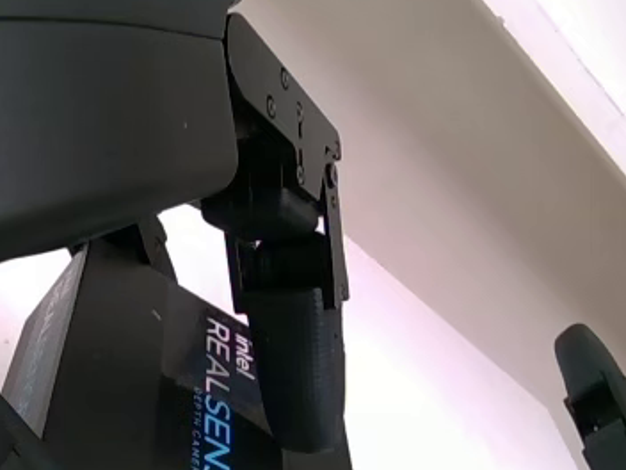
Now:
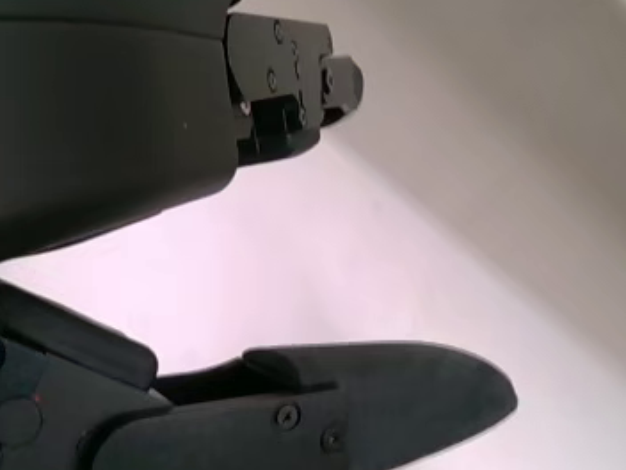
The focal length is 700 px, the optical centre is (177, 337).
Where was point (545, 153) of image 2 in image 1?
[449, 114]
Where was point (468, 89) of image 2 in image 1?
[379, 54]
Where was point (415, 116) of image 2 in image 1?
[330, 80]
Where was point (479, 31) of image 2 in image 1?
out of view
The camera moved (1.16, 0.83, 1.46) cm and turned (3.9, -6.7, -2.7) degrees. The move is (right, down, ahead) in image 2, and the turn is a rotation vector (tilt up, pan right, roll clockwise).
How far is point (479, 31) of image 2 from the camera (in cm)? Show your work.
Match in image 1: out of view, so can't triangulate
Depth ≈ 44.7 cm
